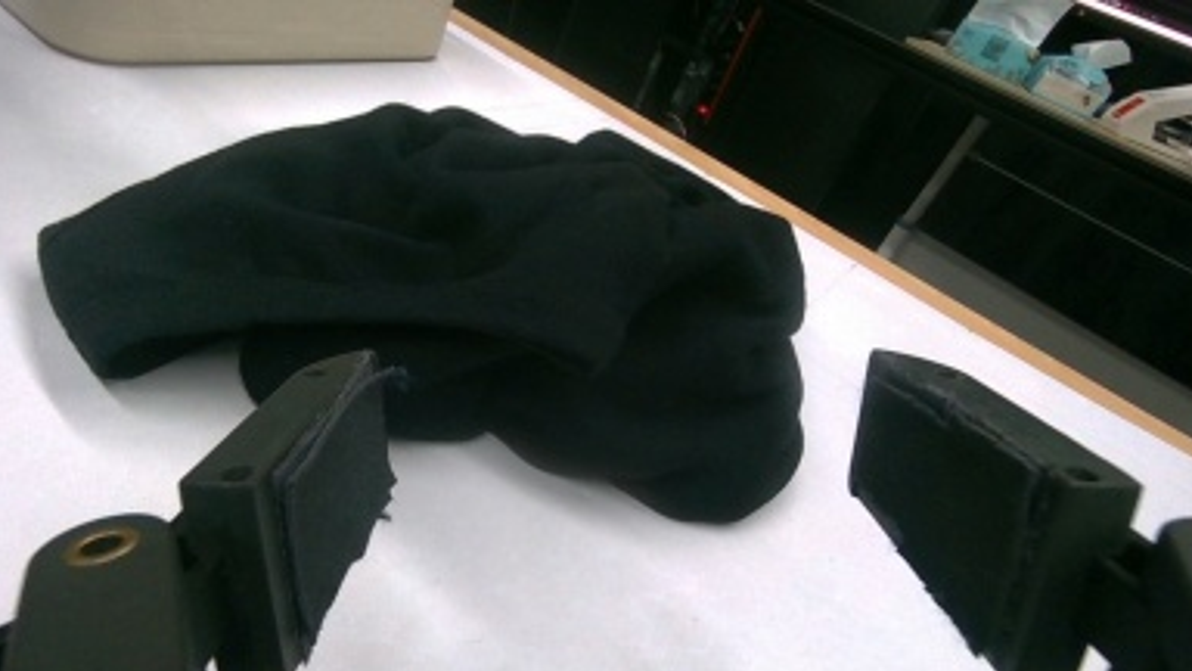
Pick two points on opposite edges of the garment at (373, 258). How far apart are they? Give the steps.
Actual span ≈ 22.1 cm
Endpoints: (116, 195), (797, 363)
Span in the image = √((797 − 116)² + (363 − 195)²) = 701 px
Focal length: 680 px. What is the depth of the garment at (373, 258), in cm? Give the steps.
Depth = focal length × actual span ÷ span in the image = 680 × 22.1 ÷ 701 = 21.4 cm
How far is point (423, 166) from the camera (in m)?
0.206
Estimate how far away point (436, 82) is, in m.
0.442
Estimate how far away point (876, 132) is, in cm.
145.2
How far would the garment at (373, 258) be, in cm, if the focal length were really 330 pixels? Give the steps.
Depth = focal length × actual span ÷ span in the image = 330 × 22.1 ÷ 701 = 10.4 cm
